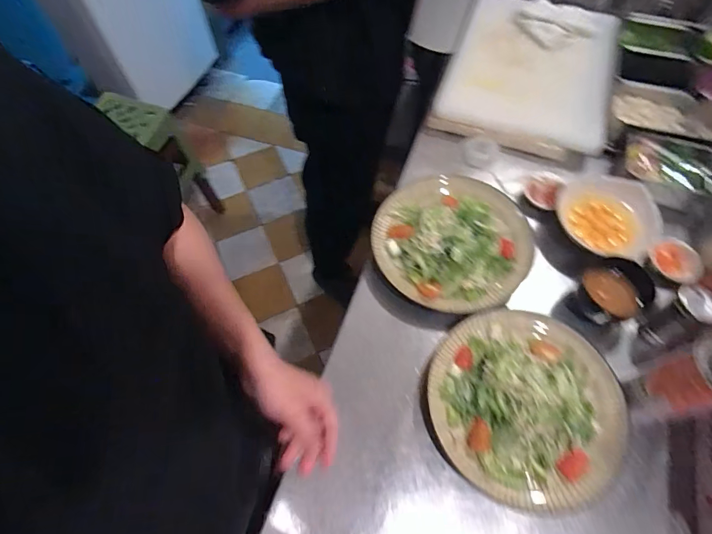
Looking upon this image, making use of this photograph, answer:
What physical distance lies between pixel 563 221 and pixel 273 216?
3.891ft

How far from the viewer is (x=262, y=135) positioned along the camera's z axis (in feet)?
5.96

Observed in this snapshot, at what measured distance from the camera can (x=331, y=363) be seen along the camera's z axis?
0.57 meters

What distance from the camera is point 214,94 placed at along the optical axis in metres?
1.92

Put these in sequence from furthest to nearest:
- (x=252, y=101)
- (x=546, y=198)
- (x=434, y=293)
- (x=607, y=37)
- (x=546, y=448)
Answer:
(x=252, y=101)
(x=607, y=37)
(x=546, y=198)
(x=434, y=293)
(x=546, y=448)

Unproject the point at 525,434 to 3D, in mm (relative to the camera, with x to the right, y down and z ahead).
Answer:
(201, 198, 478)

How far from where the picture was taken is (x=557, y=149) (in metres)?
0.72

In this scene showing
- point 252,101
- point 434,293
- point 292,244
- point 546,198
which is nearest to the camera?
point 434,293

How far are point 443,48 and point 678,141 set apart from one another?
0.42 metres

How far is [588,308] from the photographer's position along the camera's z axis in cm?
58.5

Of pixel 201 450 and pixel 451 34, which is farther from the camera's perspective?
pixel 451 34

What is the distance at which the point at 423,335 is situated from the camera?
58.0 cm

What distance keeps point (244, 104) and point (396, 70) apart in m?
1.30

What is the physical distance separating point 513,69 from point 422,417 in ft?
2.32

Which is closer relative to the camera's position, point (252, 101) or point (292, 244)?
point (292, 244)

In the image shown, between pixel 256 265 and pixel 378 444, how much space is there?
1.12 metres

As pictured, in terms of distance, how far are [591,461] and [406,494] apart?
22.5 centimetres

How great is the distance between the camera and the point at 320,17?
69.9 cm

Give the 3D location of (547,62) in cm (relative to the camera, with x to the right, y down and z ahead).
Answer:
(38.0, -40.7, 80.2)

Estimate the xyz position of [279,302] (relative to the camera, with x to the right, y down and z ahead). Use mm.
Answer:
(-278, 128, 1466)

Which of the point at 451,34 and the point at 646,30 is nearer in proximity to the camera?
the point at 451,34

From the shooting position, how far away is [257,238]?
5.224 feet

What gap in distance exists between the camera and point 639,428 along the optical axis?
52.2 centimetres
